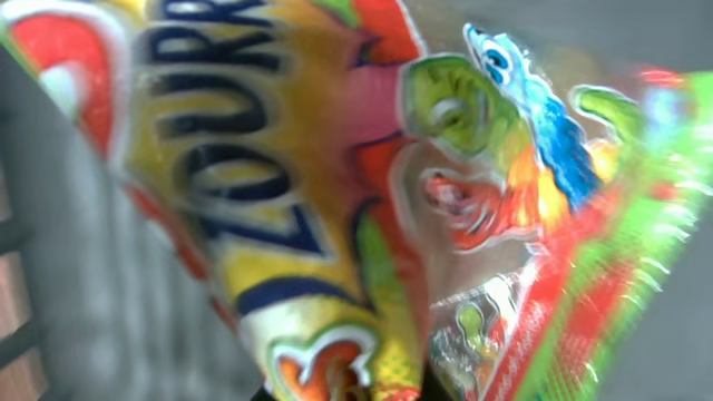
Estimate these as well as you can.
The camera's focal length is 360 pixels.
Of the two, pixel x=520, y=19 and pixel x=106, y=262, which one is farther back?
Pixel x=106, y=262
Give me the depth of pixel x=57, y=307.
12.0cm
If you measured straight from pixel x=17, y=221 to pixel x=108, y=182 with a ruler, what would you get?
2.5cm
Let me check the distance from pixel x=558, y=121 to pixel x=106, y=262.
15.1cm
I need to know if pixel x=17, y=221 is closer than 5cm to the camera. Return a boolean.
False
